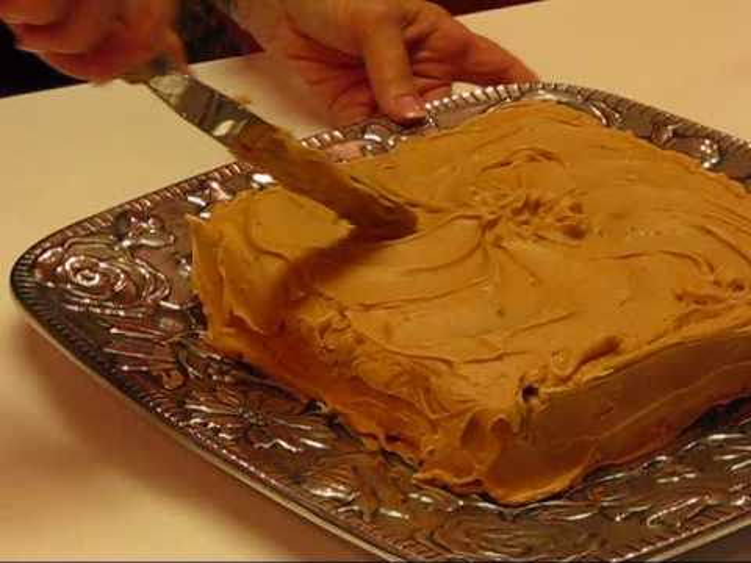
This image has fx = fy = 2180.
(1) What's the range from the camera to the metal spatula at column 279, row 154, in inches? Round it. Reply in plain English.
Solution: The camera sees the metal spatula at column 279, row 154 at a depth of 40 inches.
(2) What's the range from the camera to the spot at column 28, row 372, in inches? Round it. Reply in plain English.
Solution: The camera sees the spot at column 28, row 372 at a depth of 41 inches.
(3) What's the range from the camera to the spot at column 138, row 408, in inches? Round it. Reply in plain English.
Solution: The camera sees the spot at column 138, row 408 at a depth of 39 inches.
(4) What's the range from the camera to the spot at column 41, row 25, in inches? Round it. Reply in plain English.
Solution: The camera sees the spot at column 41, row 25 at a depth of 39 inches.
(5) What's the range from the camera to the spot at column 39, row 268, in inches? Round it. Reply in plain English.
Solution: The camera sees the spot at column 39, row 268 at a depth of 42 inches.
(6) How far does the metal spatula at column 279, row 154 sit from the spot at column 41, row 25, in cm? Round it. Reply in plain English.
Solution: The actual distance between the spot at column 41, row 25 and the metal spatula at column 279, row 154 is close to 12 centimeters.
